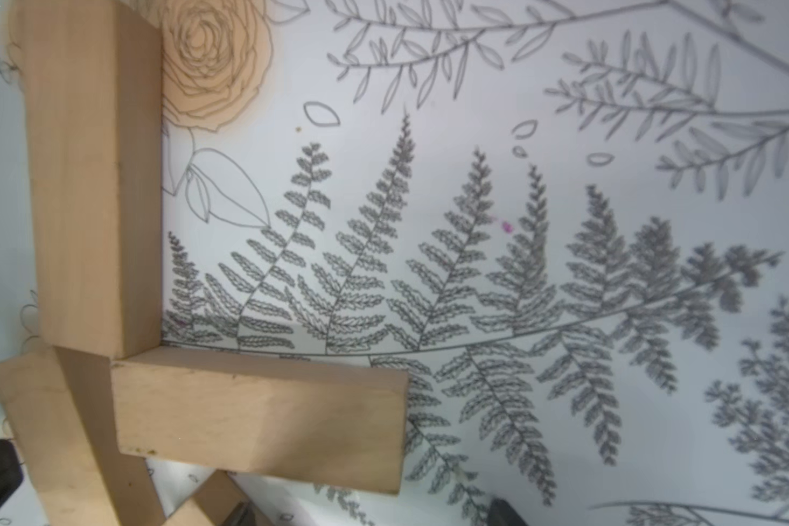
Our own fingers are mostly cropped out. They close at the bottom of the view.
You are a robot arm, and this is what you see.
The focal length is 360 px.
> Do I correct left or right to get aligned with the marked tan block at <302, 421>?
left
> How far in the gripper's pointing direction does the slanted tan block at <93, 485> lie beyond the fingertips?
~0.6 centimetres
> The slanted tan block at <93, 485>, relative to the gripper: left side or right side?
left
